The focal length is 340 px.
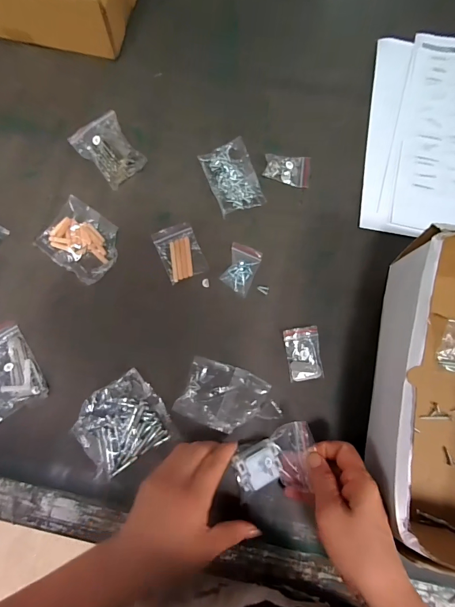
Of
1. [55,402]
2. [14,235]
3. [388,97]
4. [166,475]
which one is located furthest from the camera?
[388,97]

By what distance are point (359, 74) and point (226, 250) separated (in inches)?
12.40

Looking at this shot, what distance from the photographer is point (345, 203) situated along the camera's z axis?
0.441 meters

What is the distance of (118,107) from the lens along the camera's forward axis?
0.458 metres

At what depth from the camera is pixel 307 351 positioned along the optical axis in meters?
0.385

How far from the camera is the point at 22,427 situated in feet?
1.202

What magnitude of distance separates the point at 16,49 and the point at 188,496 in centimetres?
60.8

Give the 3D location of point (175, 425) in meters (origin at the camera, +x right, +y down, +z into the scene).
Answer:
(-0.057, 0.135, 0.365)

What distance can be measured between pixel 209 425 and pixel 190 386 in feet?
0.160

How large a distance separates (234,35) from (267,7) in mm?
67

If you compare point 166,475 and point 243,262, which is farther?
point 243,262

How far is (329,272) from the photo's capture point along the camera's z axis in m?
0.416

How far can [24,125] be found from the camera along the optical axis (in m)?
0.453

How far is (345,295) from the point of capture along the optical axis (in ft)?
1.337

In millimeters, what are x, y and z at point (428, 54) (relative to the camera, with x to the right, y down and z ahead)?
(273, -336, 492)

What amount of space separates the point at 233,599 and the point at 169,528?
8.5 centimetres

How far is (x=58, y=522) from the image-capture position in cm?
34.9

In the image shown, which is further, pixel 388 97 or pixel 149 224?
pixel 388 97

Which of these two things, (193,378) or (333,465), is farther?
(193,378)

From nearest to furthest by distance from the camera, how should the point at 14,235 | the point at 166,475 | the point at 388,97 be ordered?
the point at 166,475 < the point at 14,235 < the point at 388,97

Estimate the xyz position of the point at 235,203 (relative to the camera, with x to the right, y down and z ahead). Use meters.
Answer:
(0.009, -0.121, 0.430)

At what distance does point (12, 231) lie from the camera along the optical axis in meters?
0.425

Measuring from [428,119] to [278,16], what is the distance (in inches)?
10.07
